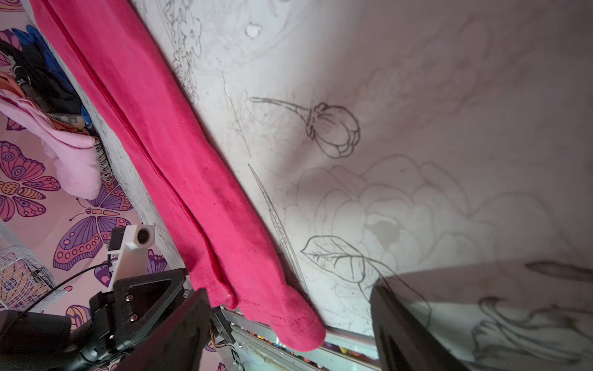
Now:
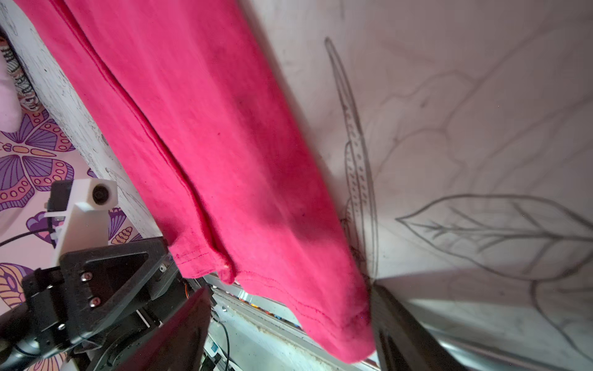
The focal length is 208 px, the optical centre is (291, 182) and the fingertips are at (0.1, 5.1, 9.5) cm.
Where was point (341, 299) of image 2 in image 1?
[287, 305]
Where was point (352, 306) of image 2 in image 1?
[294, 311]
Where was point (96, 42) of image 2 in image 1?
[152, 154]
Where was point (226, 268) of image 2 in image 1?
[229, 296]
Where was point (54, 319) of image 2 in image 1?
[107, 329]
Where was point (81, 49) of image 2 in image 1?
[143, 155]
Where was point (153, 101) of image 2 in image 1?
[181, 183]
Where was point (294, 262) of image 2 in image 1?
[264, 285]
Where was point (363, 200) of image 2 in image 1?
[285, 240]
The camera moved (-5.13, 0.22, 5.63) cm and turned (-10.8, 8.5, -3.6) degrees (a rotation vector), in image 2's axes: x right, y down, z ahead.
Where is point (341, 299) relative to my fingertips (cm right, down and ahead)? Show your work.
Match in image 1: (287, 305)
Lens distortion: small
Corrected for the turn = (287, 305) rotated by (10.8, -8.5, 3.6) degrees = (251, 257)
Disparity in x = 251 - 341 = -90 px
Pixels from centre = 251 - 291 = -40 px
Depth = (focal length * move right - pixels from centre * move ahead) / disparity = (208 * (-5.13) - (-40) * 5.63) / (-90) = (-1067.04 - (-225.2)) / (-90) = -841.84 / (-90) = 9.4 cm
Right of the camera ~ 2.3 cm
Down from the camera ~ 4.9 cm
Offset = (right, down, depth) - fingertips = (2.3, 4.9, 9.4) - (0.1, 5.1, 9.5) = (2.2, -0.2, -0.1) cm
If I closed now, would that point be between the fingertips? maybe
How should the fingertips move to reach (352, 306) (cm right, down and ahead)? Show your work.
Match in image 1: (294, 311)
Lens distortion: small
Corrected for the turn = (294, 311) rotated by (10.8, -8.5, 3.6) degrees = (258, 262)
Disparity in x = 258 - 352 = -94 px
Pixels from centre = 258 - 291 = -33 px
Depth = (focal length * move right - pixels from centre * move ahead) / disparity = (208 * (-5.13) - (-33) * 5.63) / (-94) = (-1067.04 - (-185.79)) / (-94) = -881.25 / (-94) = 9.4 cm
Right of the camera ~ 2.7 cm
Down from the camera ~ 5.2 cm
Offset = (right, down, depth) - fingertips = (2.7, 5.2, 9.4) - (0.1, 5.1, 9.5) = (2.6, 0.1, -0.1) cm
If I closed now, would that point be between the fingertips? maybe
